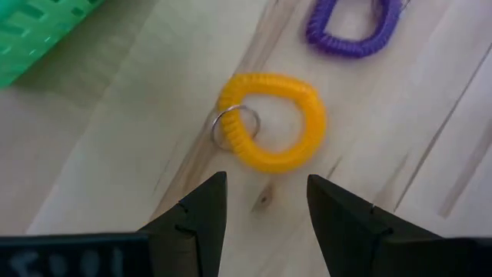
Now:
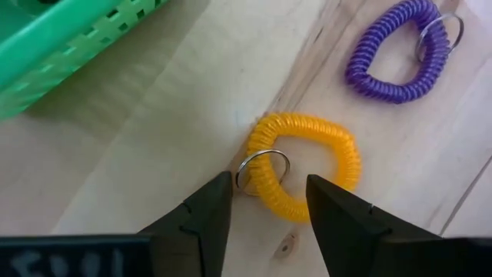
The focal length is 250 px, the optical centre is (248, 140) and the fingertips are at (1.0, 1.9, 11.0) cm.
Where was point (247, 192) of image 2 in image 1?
[224, 148]
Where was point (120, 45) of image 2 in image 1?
[93, 19]
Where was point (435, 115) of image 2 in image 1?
[395, 69]
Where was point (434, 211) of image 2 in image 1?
[401, 162]
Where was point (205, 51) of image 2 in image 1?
[173, 20]
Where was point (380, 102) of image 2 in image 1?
[340, 58]
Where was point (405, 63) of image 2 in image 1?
[362, 20]
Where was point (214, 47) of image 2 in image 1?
[180, 15]
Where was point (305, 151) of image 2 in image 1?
[273, 106]
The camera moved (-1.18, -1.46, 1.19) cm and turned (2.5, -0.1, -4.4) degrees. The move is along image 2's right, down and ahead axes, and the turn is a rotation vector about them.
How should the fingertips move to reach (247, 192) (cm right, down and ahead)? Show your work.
Same point in image 1: (224, 148)
Lens distortion: small
Without the rotation = (224, 148) rotated by (-2.5, 0.1, 4.4) degrees = (223, 157)
Parallax in y = 157 - 192 = -35 px
Pixels from centre = 157 - 140 = 17 px
Depth = (focal length × move down - pixels from centre × move ahead) / parallax = (250 × (-1.46) - 17 × 1.19) / (-35) = (-365 - 20.23) / (-35) = -385.23 / (-35) = 11.0 cm
Right of the camera = (x - centre x) × depth / focal length = (247 - 248) × 11.0 / 250 = 0.0 cm
Down from the camera = (y - centre y) × depth / focal length = (192 - 140) × 11.0 / 250 = 2.3 cm
Offset = (right, down, depth) - fingertips = (0.0, 2.3, 11.0) - (1.0, 1.9, 11.0) = (-1.0, 0.4, 0.0) cm
Between the fingers? yes
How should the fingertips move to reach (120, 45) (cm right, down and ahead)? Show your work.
Same point in image 1: (93, 19)
Lens distortion: small
Without the rotation = (93, 19) rotated by (-2.5, 0.1, 4.4) degrees = (106, 21)
Parallax in y = 21 - 45 = -24 px
Pixels from centre = 21 - 140 = -119 px
Depth = (focal length × move down - pixels from centre × move ahead) / parallax = (250 × (-1.46) - (-119) × 1.19) / (-24) = (-365 - (-141.61)) / (-24) = -223.39 / (-24) = 9.3 cm
Right of the camera = (x - centre x) × depth / focal length = (120 - 248) × 9.3 / 250 = -4.8 cm
Down from the camera = (y - centre y) × depth / focal length = (45 - 140) × 9.3 / 250 = -3.5 cm
Offset = (right, down, depth) - fingertips = (-4.8, -3.5, 9.3) - (1.0, 1.9, 11.0) = (-5.8, -5.4, -1.7) cm
Between the fingers? no
